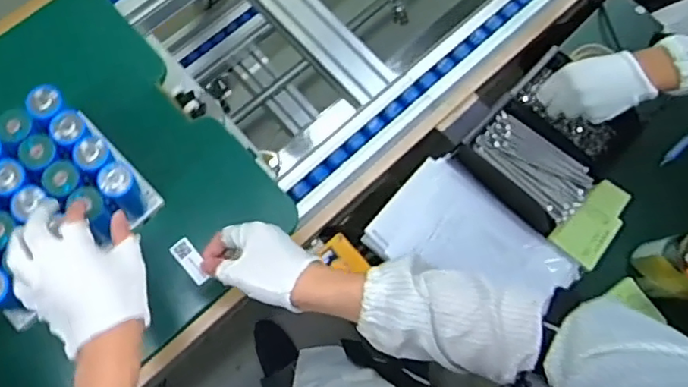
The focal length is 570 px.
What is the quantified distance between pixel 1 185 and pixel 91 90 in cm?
27.3

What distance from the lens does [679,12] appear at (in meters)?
1.271

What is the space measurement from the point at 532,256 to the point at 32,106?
26.90 inches

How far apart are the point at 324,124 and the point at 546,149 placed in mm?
578

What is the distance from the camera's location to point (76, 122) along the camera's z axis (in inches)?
23.88

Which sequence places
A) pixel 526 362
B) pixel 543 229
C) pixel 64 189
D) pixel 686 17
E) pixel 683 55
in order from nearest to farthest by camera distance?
pixel 526 362
pixel 64 189
pixel 683 55
pixel 543 229
pixel 686 17

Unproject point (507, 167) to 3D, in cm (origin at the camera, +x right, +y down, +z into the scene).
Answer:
(21.5, -3.7, 83.2)

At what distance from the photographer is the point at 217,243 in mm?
573

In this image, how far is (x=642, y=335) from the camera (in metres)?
0.455

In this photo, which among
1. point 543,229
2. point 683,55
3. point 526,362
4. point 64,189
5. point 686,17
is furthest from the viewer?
point 686,17

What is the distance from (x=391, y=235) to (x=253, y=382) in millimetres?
865

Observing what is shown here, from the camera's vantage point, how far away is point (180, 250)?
0.567 metres

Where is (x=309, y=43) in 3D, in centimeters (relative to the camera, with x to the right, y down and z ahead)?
(-6.4, -27.0, 103.0)

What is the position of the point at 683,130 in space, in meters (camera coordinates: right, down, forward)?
(0.500, -0.097, 0.974)

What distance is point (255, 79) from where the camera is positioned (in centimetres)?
139.0

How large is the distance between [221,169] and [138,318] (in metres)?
0.360

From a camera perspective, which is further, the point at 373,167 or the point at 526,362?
the point at 373,167

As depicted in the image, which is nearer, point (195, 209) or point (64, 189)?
point (64, 189)

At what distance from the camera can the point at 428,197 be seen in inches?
33.45

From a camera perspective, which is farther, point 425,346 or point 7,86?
point 7,86

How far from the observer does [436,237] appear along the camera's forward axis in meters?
0.847

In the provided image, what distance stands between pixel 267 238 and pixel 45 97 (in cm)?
31.0

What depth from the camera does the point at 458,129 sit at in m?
0.868
